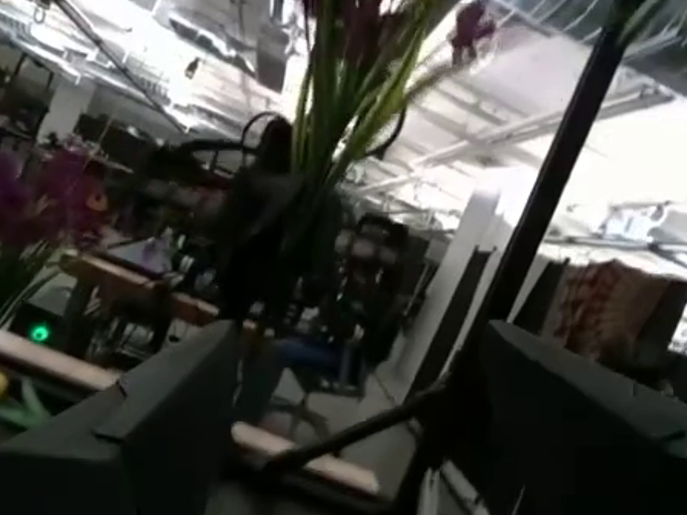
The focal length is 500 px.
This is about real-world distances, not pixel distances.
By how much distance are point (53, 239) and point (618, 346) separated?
2.88m

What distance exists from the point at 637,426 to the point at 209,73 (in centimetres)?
545.1

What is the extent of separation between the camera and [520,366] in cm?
9.1

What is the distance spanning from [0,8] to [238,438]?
5.52 meters

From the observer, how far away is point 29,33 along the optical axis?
4.62 m

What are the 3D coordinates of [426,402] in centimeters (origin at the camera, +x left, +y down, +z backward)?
(-12.4, 21.8, -75.6)

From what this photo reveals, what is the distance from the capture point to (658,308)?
2.59 meters

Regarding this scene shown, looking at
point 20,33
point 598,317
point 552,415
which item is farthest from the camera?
point 20,33

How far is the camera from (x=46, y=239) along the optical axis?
15.99 inches

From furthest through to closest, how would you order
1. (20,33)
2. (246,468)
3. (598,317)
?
(20,33) → (598,317) → (246,468)

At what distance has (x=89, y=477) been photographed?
4.9cm

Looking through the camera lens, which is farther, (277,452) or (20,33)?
(20,33)

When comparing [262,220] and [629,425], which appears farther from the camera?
[262,220]

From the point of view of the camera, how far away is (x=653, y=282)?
8.825 feet

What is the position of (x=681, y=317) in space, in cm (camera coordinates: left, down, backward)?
(-164.0, 29.1, -247.9)

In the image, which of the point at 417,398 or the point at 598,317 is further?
the point at 598,317

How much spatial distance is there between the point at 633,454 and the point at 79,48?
5727 millimetres

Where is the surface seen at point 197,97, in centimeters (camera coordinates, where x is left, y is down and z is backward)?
(149.7, -163.4, -502.1)

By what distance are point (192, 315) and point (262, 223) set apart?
1.52m

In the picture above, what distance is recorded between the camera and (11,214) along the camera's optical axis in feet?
1.30

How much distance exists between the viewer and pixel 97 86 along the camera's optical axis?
484.0 cm

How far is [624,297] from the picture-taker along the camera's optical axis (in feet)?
9.21

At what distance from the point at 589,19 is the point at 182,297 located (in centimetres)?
223.9
